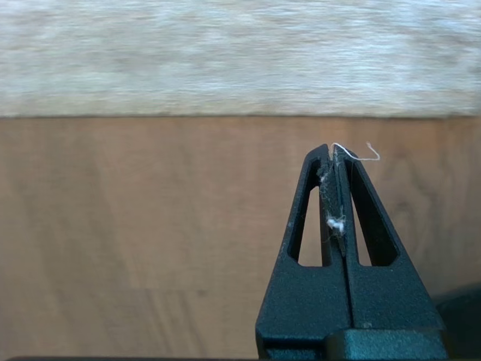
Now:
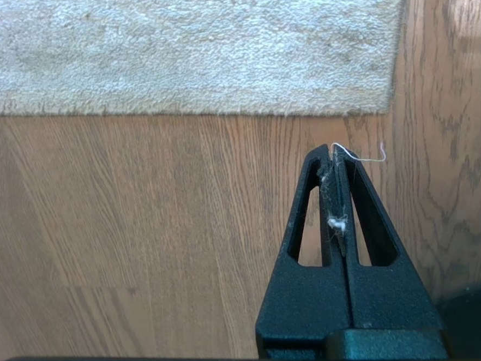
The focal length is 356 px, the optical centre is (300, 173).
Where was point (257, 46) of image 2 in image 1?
[362, 47]
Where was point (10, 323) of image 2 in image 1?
[74, 325]
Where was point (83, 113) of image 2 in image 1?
[173, 114]
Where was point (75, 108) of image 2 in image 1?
[166, 109]
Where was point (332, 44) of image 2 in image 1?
[439, 46]
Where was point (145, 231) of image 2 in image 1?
[223, 233]
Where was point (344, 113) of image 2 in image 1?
[444, 115]
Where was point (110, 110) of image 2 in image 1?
[202, 112]
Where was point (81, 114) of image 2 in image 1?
[171, 115]
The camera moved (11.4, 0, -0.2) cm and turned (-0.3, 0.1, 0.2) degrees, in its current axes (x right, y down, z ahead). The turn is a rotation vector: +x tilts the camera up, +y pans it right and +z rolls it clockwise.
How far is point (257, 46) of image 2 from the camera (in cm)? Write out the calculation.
Match in image 1: (362, 47)
Lens distortion: small
Without the rotation = (362, 47) rotated by (0.3, -0.1, -0.2) degrees = (361, 45)
Parallax in x = 361 - 257 = 104 px
Pixels from centre = 361 - 300 = 61 px
Depth = (focal length * move right - pixels from centre * move ahead) / parallax = (356 * 11.4 - 61 * (-0.2)) / 104 = (4058.4 - (-12.2)) / 104 = 4070.6 / 104 = 39.1 cm
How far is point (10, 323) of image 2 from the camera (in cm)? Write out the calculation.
Match in image 1: (74, 325)
Lens distortion: too large to triangulate
Estimated depth: about 60.5 cm
